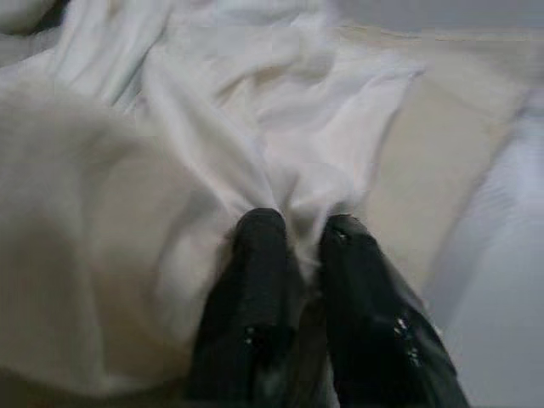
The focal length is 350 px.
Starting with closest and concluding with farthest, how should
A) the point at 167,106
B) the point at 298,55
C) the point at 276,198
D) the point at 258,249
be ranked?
the point at 258,249, the point at 276,198, the point at 167,106, the point at 298,55

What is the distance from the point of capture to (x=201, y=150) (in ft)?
0.34

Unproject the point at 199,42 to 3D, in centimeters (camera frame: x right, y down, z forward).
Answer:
(-3.6, -8.0, 16.6)

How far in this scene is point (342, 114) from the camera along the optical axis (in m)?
0.15

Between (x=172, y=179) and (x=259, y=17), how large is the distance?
0.13 meters

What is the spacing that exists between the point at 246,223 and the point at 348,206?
0.113 feet

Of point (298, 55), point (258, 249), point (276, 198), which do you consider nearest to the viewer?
point (258, 249)

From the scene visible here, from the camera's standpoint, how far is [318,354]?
0.257ft

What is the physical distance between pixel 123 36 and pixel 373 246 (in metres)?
0.16

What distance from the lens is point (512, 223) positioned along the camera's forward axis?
0.445ft

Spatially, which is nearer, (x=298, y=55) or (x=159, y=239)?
(x=159, y=239)

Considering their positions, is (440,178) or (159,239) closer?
(159,239)

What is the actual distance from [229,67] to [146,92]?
38 mm

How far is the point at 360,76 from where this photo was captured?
17.2 cm

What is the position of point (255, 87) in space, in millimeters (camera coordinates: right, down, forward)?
(-8, -53, 152)

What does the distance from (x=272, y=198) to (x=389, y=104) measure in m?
0.09

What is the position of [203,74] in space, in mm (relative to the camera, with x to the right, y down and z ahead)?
(-30, -57, 146)

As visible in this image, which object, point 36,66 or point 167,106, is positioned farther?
point 36,66

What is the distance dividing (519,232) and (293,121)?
98 millimetres

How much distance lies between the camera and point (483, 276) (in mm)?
121

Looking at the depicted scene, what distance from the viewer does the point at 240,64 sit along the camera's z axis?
15.6cm

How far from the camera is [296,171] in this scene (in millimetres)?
107

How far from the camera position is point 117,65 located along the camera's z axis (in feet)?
0.50
